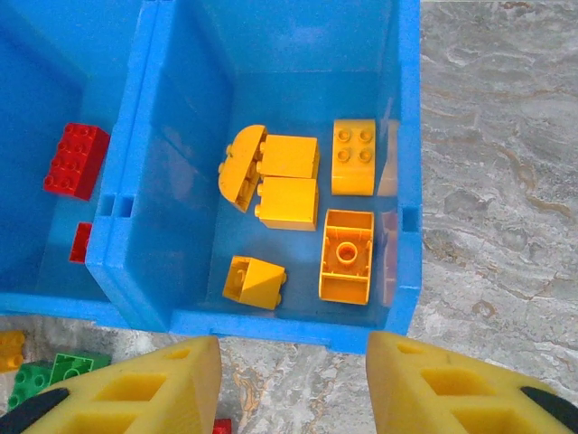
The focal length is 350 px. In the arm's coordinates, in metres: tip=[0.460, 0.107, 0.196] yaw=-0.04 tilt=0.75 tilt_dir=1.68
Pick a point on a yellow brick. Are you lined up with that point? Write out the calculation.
Yellow brick: pixel (290, 199)
Where the gripper would land if it went straight down: (322, 337)
Offset right in the picture ≈ -0.020 m
Offset up in the picture ≈ 0.092 m
Picture right, in the arm's axes = (cos(yaw), sin(yaw)) = (cos(-0.04), sin(-0.04)) = (0.999, -0.040)
Picture up, in the arm's axes = (-sin(yaw), cos(yaw)) = (0.040, 0.999)
Move = offset right × picture right + offset up × picture up = -0.020 × (0.999, -0.040) + 0.092 × (0.040, 0.999) = (-0.016, 0.093) m
New position = tip + move = (0.460, 0.107) + (-0.016, 0.093) = (0.444, 0.200) m
Distance to move = √((-0.016)² + 0.093²) = 0.094 m
Lined up (within 0.02 m)? 0.094 ≥ 0.02, so no
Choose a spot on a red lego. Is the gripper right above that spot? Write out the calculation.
Red lego: pixel (77, 162)
Where the gripper would land if it went straight down: (322, 337)
Offset right in the picture ≈ -0.206 m
Offset up in the picture ≈ 0.144 m
Picture right, in the arm's axes = (cos(yaw), sin(yaw)) = (cos(-0.04), sin(-0.04)) = (0.999, -0.040)
Picture up, in the arm's axes = (-sin(yaw), cos(yaw)) = (0.040, 0.999)
Move = offset right × picture right + offset up × picture up = -0.206 × (0.999, -0.040) + 0.144 × (0.040, 0.999) = (-0.200, 0.152) m
New position = tip + move = (0.460, 0.107) + (-0.200, 0.152) = (0.260, 0.259) m
Distance to move = √((-0.200)² + 0.152²) = 0.251 m
Lined up (within 0.02 m)? 0.251 ≥ 0.02, so no
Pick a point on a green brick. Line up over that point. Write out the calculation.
Green brick: pixel (69, 365)
Where the gripper would land if it went straight down: (322, 337)
Offset right in the picture ≈ -0.190 m
Offset up in the picture ≈ -0.020 m
Picture right, in the arm's axes = (cos(yaw), sin(yaw)) = (cos(-0.04), sin(-0.04)) = (0.999, -0.040)
Picture up, in the arm's axes = (-sin(yaw), cos(yaw)) = (0.040, 0.999)
Move = offset right × picture right + offset up × picture up = -0.190 × (0.999, -0.040) + (-0.020) × (0.040, 0.999) = (-0.191, -0.012) m
New position = tip + move = (0.460, 0.107) + (-0.191, -0.012) = (0.269, 0.095) m
Distance to move = √((-0.191)² + (-0.012)²) = 0.191 m
Lined up before moving (within 0.02 m)? 0.191 ≥ 0.02, so no
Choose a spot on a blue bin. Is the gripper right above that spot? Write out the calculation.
Blue bin: pixel (213, 68)
Where the gripper would land if it went straight down: (322, 337)
Offset right in the picture ≈ -0.074 m
Offset up in the picture ≈ 0.195 m
Picture right, in the arm's axes = (cos(yaw), sin(yaw)) = (cos(-0.04), sin(-0.04)) = (0.999, -0.040)
Picture up, in the arm's axes = (-sin(yaw), cos(yaw)) = (0.040, 0.999)
Move = offset right × picture right + offset up × picture up = -0.074 × (0.999, -0.040) + 0.195 × (0.040, 0.999) = (-0.066, 0.198) m
New position = tip + move = (0.460, 0.107) + (-0.066, 0.198) = (0.394, 0.305) m
Distance to move = √((-0.066)² + 0.198²) = 0.209 m
Lined up (within 0.02 m)? 0.209 ≥ 0.02, so no
